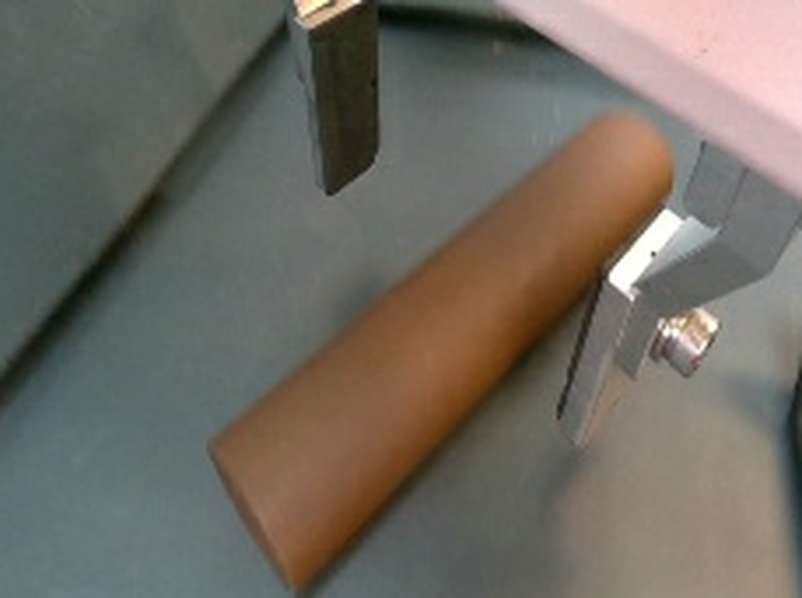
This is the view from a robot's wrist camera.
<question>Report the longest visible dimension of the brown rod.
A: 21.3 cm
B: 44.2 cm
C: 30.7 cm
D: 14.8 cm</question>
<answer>D</answer>
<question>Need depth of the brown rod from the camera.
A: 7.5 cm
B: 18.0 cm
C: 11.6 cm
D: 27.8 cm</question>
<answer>C</answer>
